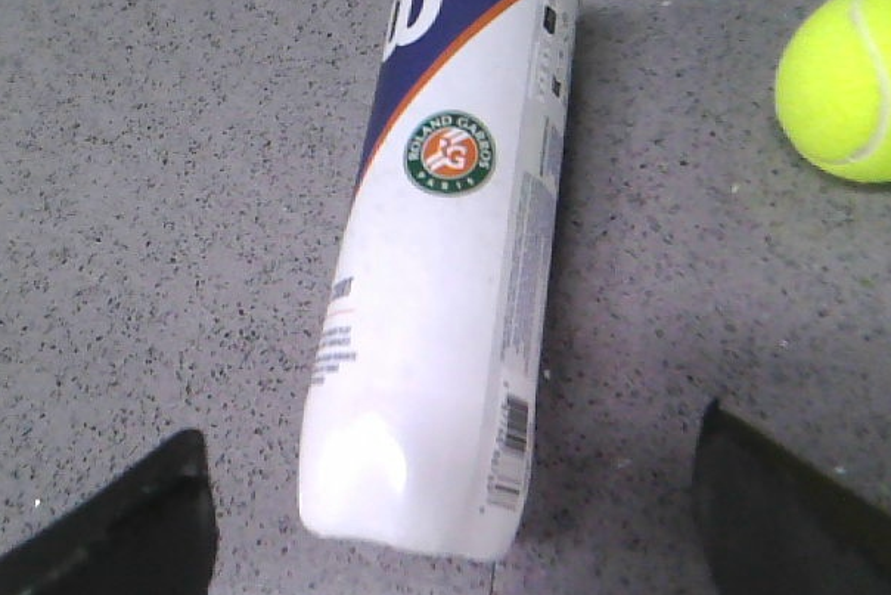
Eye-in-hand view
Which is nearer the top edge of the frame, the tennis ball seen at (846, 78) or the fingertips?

The tennis ball seen at (846, 78).

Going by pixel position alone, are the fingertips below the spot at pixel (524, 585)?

No.

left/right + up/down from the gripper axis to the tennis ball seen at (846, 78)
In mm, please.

124 millimeters right; 49 millimeters up.

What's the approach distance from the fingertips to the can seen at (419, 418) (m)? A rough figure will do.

0.07 meters.

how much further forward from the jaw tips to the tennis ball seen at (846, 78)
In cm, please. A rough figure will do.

13 centimeters.

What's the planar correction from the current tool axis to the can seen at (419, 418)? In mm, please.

8 millimeters left; 32 millimeters down.

